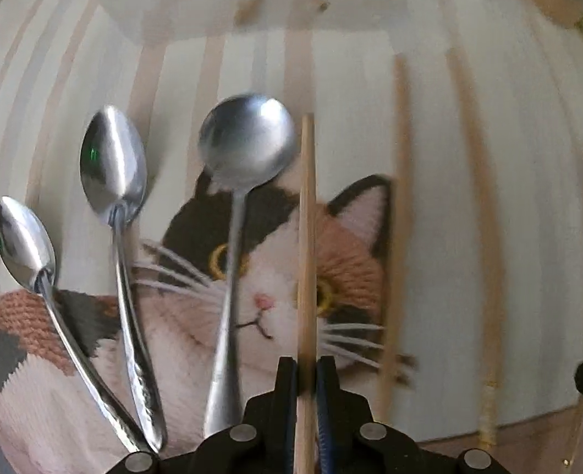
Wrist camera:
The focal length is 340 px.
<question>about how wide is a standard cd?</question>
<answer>a standard cd is about 12 cm across.</answer>
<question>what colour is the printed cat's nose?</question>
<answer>the cat's nose is pink.</answer>
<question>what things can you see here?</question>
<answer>spoons, thin sticks, a cat picture, gripper jaws</answer>
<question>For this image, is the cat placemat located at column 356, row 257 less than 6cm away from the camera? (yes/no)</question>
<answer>no</answer>
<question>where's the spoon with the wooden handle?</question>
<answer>no wooden-handled spoon, the spoons are all metal</answer>
